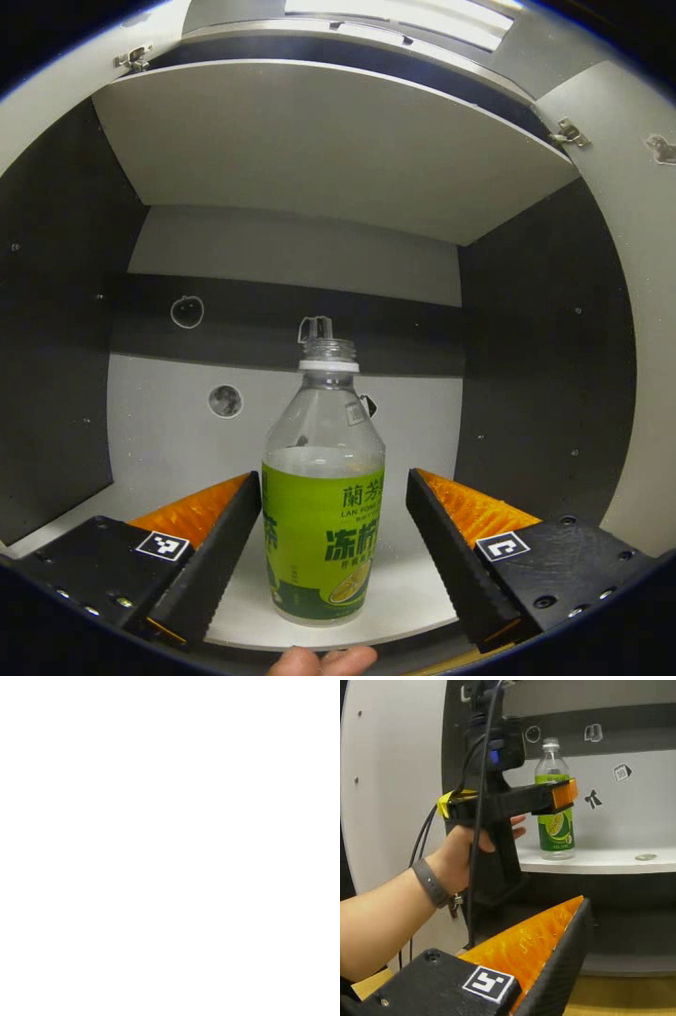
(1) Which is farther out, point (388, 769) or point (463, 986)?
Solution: point (388, 769)
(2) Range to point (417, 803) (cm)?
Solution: 60.7
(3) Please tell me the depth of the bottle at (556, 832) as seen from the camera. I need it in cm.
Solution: 58.6
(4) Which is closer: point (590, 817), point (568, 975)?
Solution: point (568, 975)
